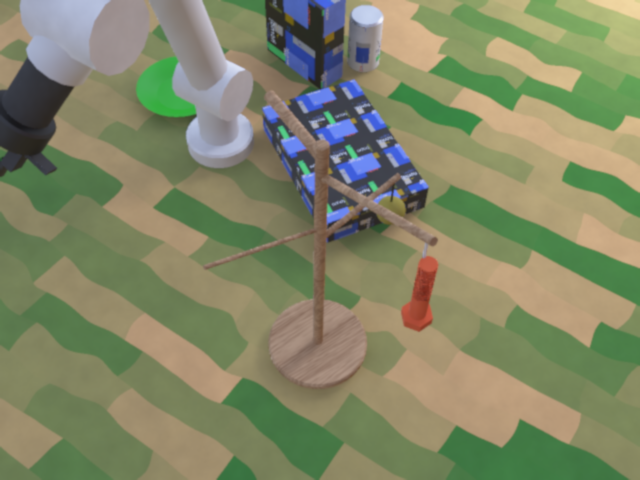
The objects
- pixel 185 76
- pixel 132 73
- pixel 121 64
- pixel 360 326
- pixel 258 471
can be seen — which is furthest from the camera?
pixel 132 73

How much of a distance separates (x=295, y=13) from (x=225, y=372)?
2.289 feet

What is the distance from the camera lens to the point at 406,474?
109.0 centimetres

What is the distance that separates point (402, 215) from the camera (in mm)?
1032

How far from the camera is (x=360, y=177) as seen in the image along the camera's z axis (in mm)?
1335

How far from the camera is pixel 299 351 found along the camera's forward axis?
3.890ft

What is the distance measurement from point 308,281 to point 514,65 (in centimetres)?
68.2

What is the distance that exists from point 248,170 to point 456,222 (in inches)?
15.38

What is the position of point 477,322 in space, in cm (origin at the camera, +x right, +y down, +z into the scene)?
(25.4, 13.3, 123.6)

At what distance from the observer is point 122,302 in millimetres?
1249

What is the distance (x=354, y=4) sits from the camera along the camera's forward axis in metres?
1.703

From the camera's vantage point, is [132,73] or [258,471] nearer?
[258,471]

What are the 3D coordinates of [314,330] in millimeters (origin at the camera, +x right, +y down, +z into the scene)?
(-8, 137, 1159)

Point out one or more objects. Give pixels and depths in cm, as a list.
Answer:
- bolt [421,295]: 79.1 cm
- box [350,154]: 136.6 cm

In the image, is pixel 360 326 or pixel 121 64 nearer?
pixel 121 64

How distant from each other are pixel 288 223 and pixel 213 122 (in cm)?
22.3

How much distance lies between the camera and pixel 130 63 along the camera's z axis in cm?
87.8

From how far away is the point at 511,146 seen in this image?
1460mm
